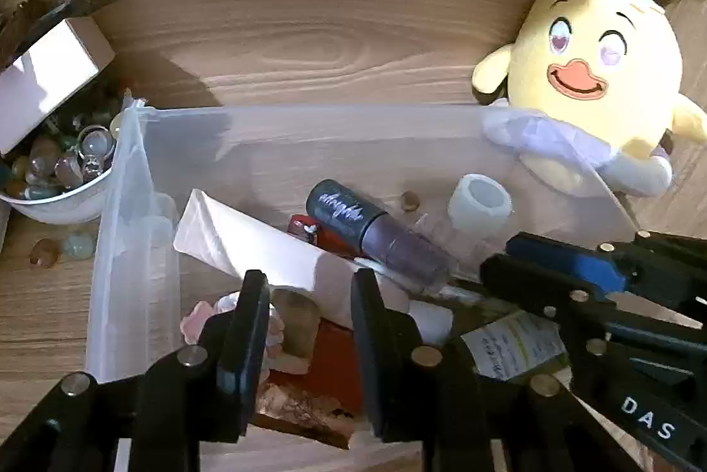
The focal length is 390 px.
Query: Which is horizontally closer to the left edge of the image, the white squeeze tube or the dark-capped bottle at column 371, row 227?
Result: The white squeeze tube.
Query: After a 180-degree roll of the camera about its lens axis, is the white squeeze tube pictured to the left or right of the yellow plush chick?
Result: Right.
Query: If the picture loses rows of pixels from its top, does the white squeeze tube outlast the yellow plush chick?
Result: Yes.
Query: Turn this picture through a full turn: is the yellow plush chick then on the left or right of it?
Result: Right.
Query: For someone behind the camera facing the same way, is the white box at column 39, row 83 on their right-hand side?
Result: No.
